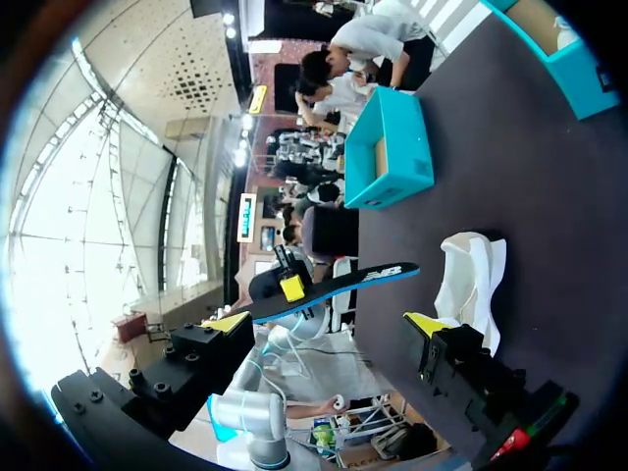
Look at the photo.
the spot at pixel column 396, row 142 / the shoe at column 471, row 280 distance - 0.356 m
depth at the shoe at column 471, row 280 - 0.284 m
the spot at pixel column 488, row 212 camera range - 0.303 m
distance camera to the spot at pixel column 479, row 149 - 0.306 m
